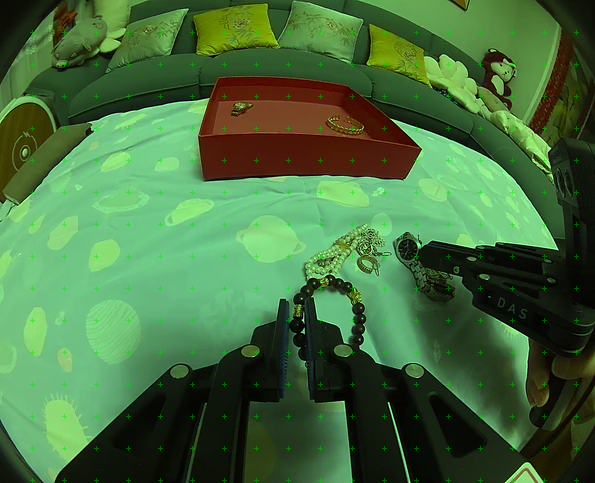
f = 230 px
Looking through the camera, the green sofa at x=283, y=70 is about sixty-eight centimetres away.
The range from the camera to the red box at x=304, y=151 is twenty centimetres.
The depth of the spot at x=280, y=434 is ten centimetres.
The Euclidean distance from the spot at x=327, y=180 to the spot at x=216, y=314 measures seventeen centimetres.
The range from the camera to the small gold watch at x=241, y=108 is twenty-nine centimetres.
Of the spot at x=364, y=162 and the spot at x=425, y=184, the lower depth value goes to the spot at x=364, y=162.
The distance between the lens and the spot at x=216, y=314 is fourteen centimetres.
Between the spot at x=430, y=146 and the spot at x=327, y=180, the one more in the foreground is the spot at x=327, y=180.
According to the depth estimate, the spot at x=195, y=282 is fifteen centimetres from the camera.
